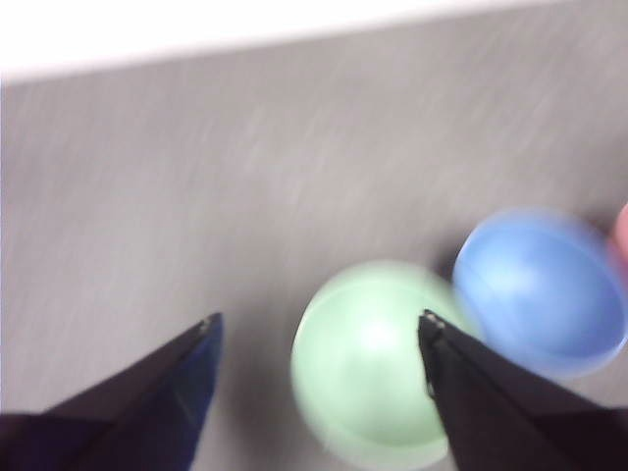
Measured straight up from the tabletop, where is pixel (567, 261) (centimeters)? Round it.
5 centimeters.

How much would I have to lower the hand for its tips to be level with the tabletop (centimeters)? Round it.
29 centimeters.

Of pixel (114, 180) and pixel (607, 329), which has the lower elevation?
Pixel (114, 180).

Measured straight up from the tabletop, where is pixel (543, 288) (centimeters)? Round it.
2 centimeters.

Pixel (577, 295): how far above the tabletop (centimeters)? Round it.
4 centimeters.

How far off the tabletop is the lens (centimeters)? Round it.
42 centimeters.

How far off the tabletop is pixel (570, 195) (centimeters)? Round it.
0 centimeters.

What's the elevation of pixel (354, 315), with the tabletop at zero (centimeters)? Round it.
3 centimeters.

